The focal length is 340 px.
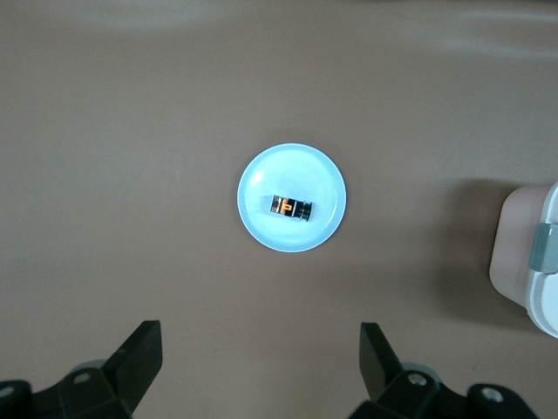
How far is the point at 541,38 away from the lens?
577 millimetres

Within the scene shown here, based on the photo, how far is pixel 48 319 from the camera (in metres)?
0.616

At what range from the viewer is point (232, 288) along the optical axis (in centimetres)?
60.9

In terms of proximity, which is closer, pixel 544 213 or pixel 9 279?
pixel 544 213

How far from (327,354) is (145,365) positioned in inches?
21.15

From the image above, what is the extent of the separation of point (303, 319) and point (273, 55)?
0.468 m

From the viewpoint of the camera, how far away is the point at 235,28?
1.905 ft

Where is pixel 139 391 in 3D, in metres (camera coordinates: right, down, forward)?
(-0.055, 0.069, 0.130)

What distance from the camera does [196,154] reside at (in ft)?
1.951

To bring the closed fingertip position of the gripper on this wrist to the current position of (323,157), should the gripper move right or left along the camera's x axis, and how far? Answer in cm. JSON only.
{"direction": "right", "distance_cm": 8.2}

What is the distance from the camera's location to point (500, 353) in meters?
0.611

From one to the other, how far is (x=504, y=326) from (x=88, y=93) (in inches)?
33.60

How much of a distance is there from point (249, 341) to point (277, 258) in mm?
161

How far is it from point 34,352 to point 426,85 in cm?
85.6

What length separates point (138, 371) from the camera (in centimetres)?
12.8

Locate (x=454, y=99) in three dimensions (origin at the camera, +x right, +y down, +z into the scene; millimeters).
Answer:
(301, -199, 584)

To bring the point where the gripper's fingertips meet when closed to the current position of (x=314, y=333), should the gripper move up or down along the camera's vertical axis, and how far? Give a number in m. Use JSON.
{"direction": "down", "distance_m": 0.155}

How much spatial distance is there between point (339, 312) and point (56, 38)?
0.695m

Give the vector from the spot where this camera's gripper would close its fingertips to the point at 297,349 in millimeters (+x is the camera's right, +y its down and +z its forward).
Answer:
(39, 186, 450)

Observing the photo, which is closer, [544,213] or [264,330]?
[544,213]

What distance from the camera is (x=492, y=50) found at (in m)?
0.579

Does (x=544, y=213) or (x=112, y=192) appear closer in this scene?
(x=544, y=213)

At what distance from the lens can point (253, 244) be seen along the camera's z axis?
604 millimetres

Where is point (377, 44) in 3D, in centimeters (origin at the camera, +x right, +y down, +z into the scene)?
(16.6, -29.1, 58.0)

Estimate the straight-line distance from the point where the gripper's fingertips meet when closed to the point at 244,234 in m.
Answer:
0.443
